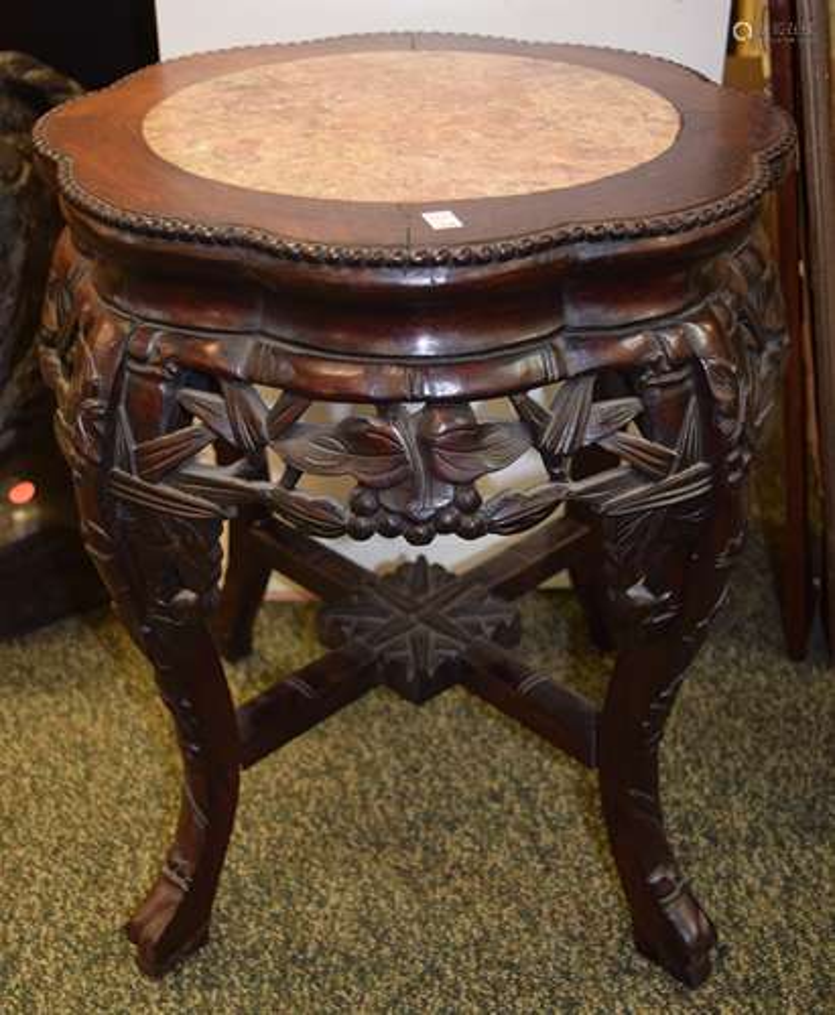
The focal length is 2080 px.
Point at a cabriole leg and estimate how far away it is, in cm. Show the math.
Position in the image: (679, 593)
Edge pixels: (636, 940), (728, 264)
Size in pixels = sqrt((728 - 636)^2 + (940 - 264)^2) = 682 px
Actual size ≈ 40.8 cm
Depth = focal length * actual size / size in pixels = 2080 * 40.8 / 682 = 124.4 cm
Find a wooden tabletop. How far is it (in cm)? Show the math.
Position in the image: (415, 151)
Edge pixels: (43, 151), (787, 145)
Size in pixels = sqrt((787 - 43)^2 + (151 - 145)^2) = 744 px
Actual size ≈ 44.3 cm
Depth = focal length * actual size / size in pixels = 2080 * 44.3 / 744 = 123.8 cm
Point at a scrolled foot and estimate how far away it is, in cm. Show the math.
Position in the image: (167, 922)
Edge pixels: (155, 977), (179, 861)
Size in pixels = sqrt((179 - 155)^2 + (977 - 861)^2) = 118 px
Actual size ≈ 8.1 cm
Depth = focal length * actual size / size in pixels = 2080 * 8.1 / 118 = 142.8 cm
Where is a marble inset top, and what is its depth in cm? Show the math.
Position in the image: (411, 124)
Edge pixels: (143, 128), (679, 124)
Size in pixels = sqrt((679 - 143)^2 + (128 - 124)^2) = 536 px
Actual size ≈ 32.9 cm
Depth = focal length * actual size / size in pixels = 2080 * 32.9 / 536 = 127.7 cm
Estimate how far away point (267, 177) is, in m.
1.20
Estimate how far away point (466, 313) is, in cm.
112.7
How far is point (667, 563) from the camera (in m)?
1.23
